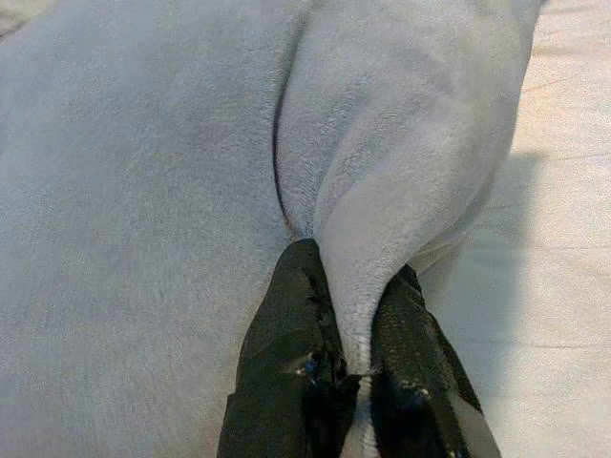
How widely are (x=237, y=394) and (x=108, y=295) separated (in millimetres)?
49

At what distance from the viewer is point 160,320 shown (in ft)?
0.296

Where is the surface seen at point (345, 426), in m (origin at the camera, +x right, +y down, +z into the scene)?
(0.006, 0.034, 0.066)

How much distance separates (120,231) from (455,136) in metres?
0.084

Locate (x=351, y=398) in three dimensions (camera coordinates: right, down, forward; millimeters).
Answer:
(7, 29, 65)

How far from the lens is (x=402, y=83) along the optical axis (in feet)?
0.314

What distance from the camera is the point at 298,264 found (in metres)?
0.079

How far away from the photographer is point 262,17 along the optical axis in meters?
0.109

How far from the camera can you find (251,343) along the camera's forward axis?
0.224 feet

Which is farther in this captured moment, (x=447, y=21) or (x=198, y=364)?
(x=447, y=21)

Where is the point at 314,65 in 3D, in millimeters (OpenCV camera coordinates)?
(2, -44, 107)

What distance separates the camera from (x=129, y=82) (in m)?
0.107

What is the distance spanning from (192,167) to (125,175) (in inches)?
0.69

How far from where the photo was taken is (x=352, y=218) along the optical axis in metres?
0.078

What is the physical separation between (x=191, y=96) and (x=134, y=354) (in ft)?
0.219

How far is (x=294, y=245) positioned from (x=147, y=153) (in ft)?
0.158

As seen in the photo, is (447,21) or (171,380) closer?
(171,380)

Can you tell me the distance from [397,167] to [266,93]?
0.045m

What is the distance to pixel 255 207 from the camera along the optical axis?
0.102 m

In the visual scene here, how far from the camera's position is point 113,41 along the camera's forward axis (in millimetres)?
113
